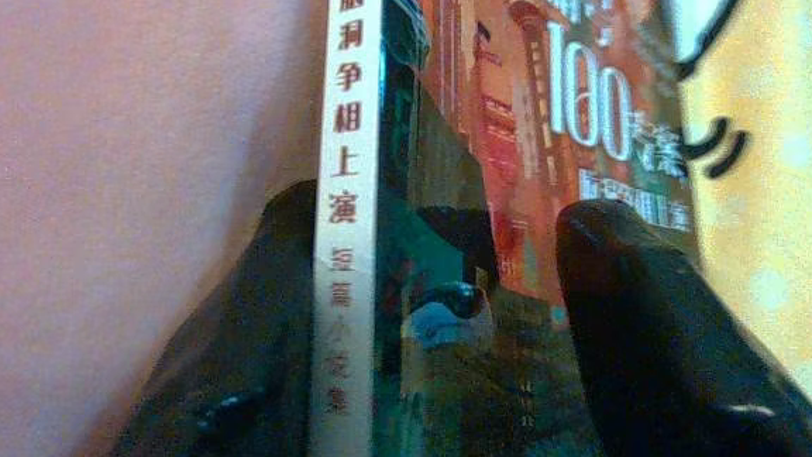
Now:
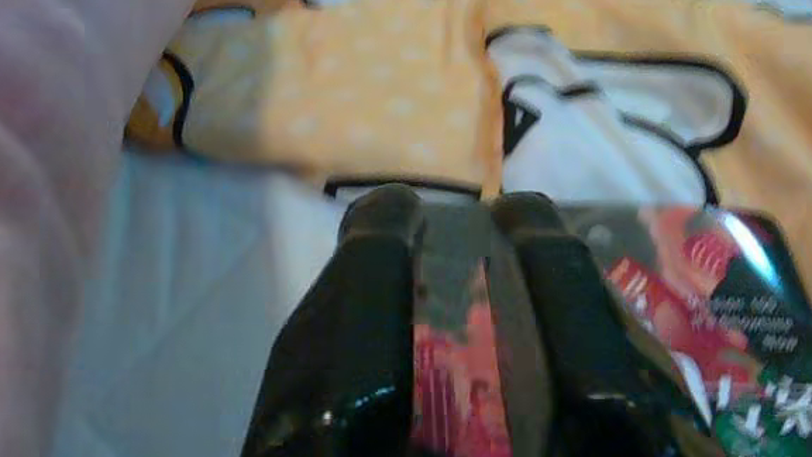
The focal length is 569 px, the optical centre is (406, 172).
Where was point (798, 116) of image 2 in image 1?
out of view
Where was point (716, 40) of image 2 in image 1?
out of view
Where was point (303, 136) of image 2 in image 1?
out of view
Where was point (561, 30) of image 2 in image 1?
out of view
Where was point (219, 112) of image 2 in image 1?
out of view
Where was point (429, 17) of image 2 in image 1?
out of view
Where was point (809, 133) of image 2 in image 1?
out of view
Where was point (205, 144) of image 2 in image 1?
out of view
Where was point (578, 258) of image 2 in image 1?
on the gripper
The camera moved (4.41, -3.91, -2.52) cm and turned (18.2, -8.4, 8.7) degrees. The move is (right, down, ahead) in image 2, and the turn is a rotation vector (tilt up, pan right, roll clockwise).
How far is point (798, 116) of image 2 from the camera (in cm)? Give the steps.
Same point in image 1: out of view, so can't triangulate
Estimated depth ≈ 22.4 cm
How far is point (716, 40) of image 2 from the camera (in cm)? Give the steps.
Same point in image 1: out of view, so can't triangulate
Estimated depth ≈ 25.2 cm
